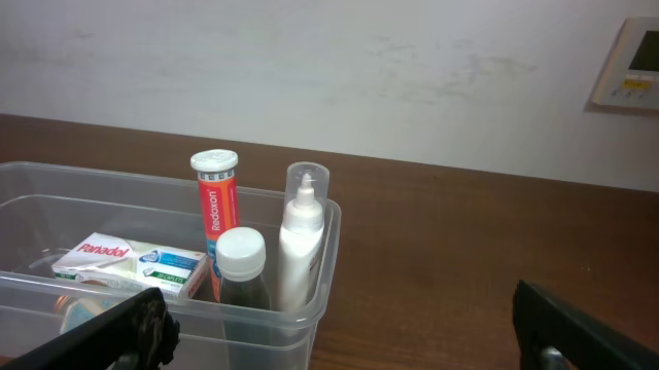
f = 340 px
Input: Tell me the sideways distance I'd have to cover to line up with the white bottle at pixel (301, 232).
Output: 0.019 metres left
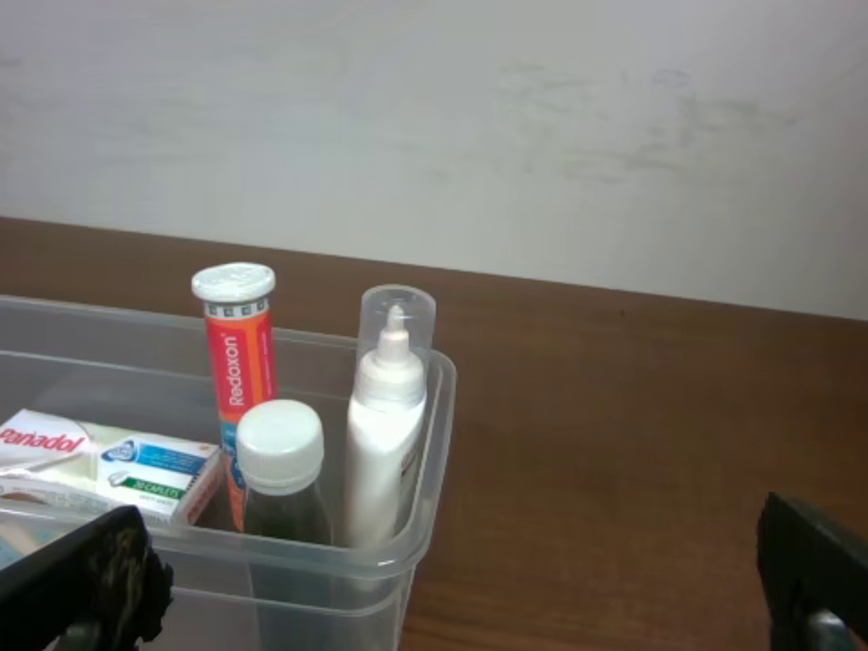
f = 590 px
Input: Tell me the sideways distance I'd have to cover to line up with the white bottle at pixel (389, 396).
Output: 0.017 metres left
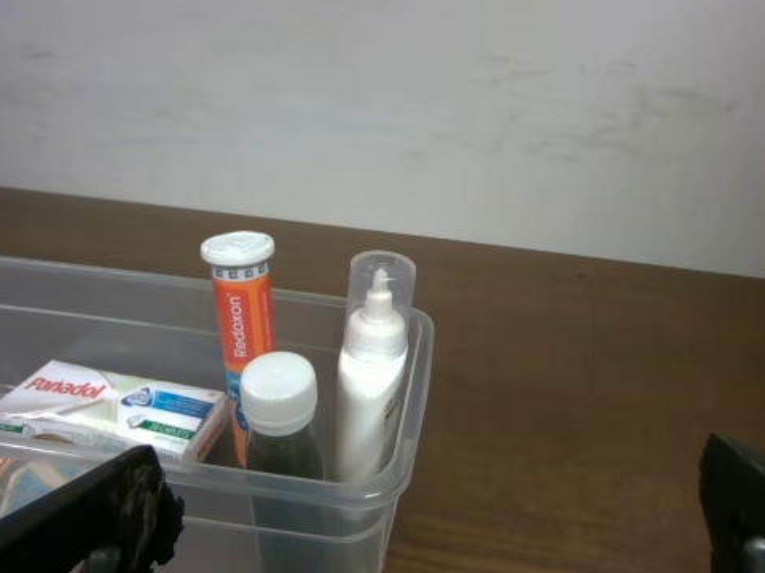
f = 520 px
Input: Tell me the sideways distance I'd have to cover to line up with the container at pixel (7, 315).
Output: 0.258 metres left
